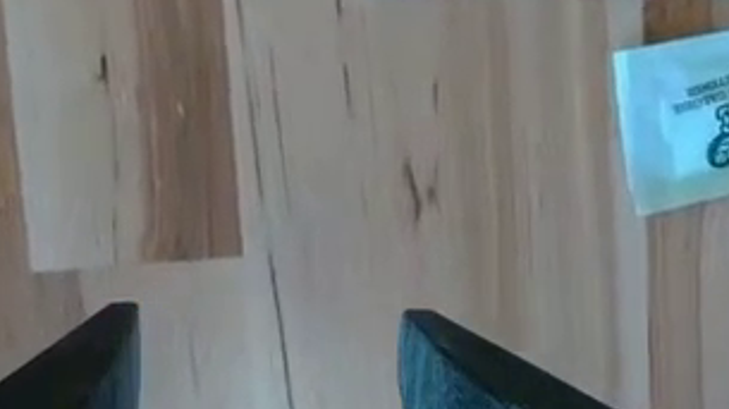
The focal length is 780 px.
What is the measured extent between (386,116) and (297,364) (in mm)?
56

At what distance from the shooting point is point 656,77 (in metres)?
0.18

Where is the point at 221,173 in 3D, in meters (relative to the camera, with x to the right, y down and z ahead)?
(-0.030, -0.006, 0.159)

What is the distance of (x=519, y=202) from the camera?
0.576 feet

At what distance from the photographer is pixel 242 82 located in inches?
6.25

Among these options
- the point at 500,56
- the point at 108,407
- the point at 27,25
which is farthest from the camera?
the point at 500,56

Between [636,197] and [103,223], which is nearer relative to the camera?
[103,223]

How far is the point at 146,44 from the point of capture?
0.15 meters

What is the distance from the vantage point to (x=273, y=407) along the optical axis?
16.7 centimetres

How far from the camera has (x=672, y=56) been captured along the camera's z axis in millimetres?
179

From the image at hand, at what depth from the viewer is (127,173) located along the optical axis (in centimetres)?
15.5

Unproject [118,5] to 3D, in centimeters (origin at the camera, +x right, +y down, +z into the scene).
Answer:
(-5.0, -4.0, 15.1)

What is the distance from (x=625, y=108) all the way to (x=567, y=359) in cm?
5.6

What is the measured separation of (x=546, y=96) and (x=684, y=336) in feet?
0.21

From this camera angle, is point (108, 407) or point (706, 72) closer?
point (108, 407)

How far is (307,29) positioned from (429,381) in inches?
3.45

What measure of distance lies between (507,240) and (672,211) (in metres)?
0.04

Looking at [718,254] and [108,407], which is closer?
[108,407]

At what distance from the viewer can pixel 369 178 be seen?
0.17m

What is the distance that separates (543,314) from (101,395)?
0.400ft

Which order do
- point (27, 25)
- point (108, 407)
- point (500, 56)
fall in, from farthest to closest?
point (500, 56) → point (27, 25) → point (108, 407)

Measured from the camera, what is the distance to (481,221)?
17.4 centimetres

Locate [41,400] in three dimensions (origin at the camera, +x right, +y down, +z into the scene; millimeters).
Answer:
(-31, 19, 71)
